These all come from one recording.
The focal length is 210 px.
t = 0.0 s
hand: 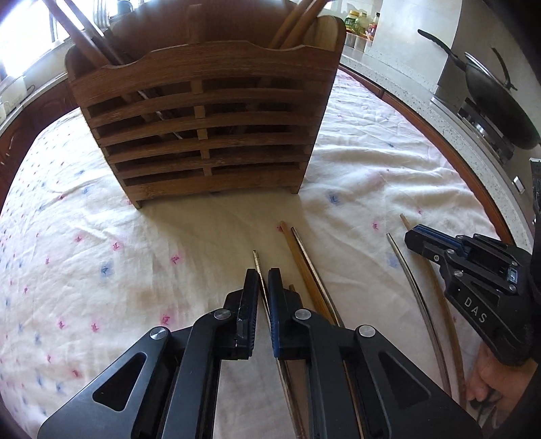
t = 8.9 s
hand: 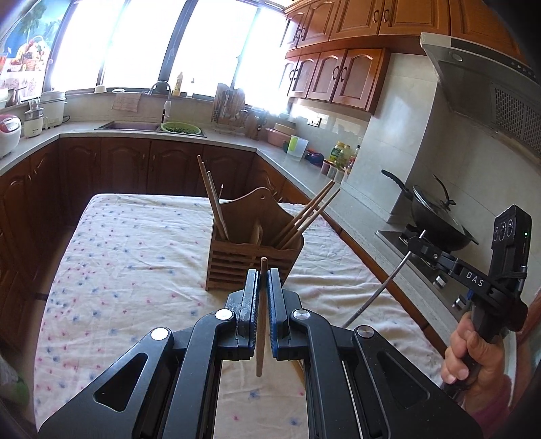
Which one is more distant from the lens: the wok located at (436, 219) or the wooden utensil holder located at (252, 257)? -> The wok is deeper.
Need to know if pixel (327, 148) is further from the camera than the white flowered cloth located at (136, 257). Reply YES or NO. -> YES
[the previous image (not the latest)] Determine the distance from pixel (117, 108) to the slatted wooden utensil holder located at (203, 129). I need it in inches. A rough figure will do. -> Close to 2 inches.
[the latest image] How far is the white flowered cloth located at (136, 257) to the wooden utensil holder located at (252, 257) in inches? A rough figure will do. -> Approximately 9 inches.
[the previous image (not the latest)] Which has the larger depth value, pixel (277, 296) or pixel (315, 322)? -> pixel (277, 296)
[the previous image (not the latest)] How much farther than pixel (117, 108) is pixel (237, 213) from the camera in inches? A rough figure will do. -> by 3 inches
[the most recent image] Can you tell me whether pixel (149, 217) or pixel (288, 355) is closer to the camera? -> Pixel (288, 355), by the look of it.
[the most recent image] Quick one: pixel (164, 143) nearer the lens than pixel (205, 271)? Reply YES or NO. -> NO
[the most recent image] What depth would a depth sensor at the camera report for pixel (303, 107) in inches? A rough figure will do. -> About 72 inches.
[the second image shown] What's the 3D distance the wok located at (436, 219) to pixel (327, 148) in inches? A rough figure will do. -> About 45 inches.
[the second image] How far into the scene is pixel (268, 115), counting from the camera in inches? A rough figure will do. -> It's 71 inches away.
